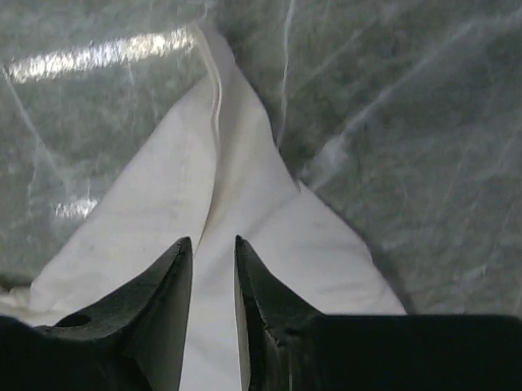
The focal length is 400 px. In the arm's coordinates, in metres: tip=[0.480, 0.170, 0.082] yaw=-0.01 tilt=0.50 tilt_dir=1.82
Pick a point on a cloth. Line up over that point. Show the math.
Cloth: at (210, 180)
Going straight down, the gripper lands at: (233, 187)
Gap right in the picture: about -0.012 m
Gap up in the picture: about 0.005 m
Picture right, in the arm's axes = (cos(yaw), sin(yaw)) = (cos(-0.01), sin(-0.01)) = (1.000, -0.010)
Picture up, in the arm's axes = (-sin(yaw), cos(yaw)) = (0.010, 1.000)
Move = gap right * picture right + gap up * picture up = -0.012 * (1.000, -0.010) + 0.005 * (0.010, 1.000) = (-0.012, 0.005) m
Goal = tip + move = (0.480, 0.170) + (-0.012, 0.005) = (0.468, 0.175) m
Length of the move = sqrt((-0.012)^2 + 0.005^2) = 0.013 m
Lined up before moving (within 0.02 m)? 0.013 < 0.02, so yes
